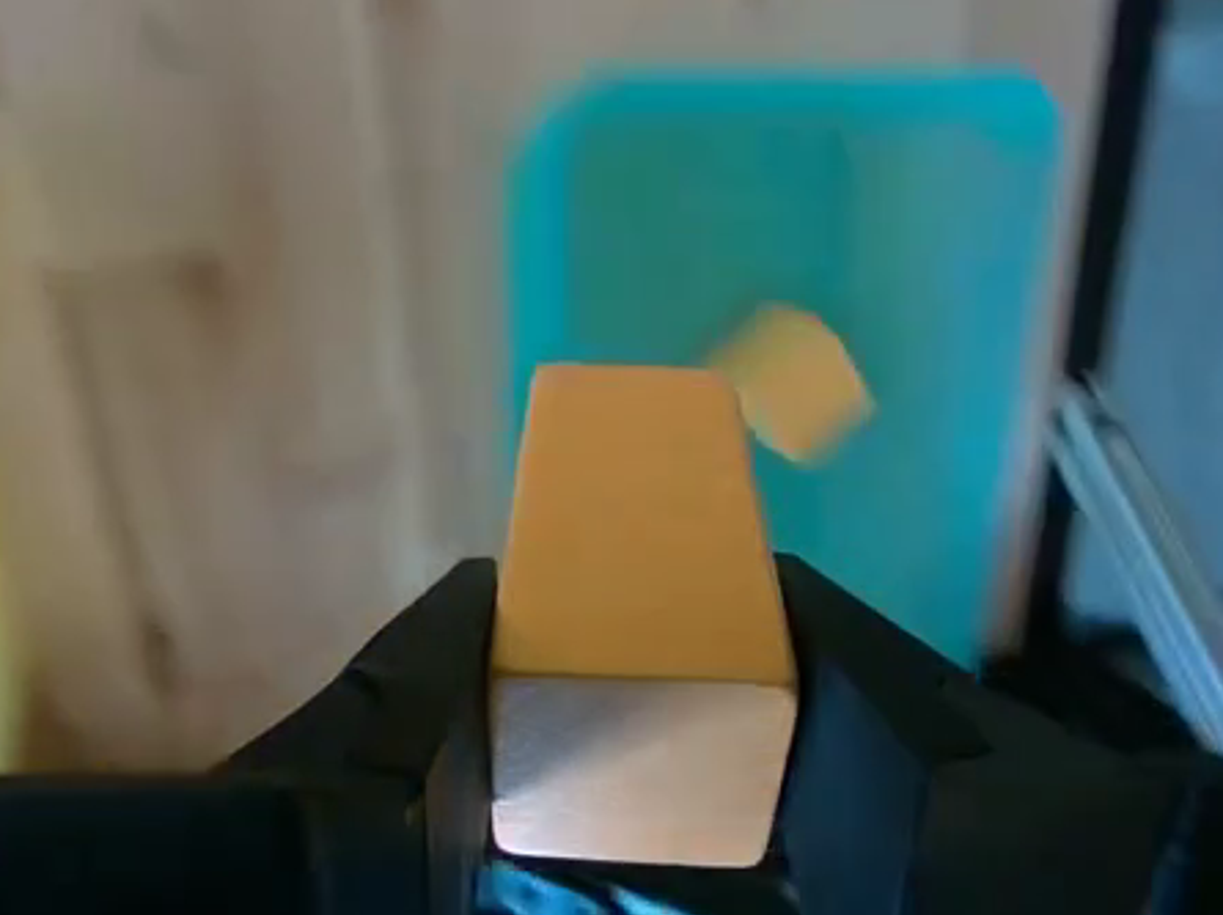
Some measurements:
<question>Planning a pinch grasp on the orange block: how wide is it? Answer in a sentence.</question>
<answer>The orange block is roughly 28 millimetres across.</answer>
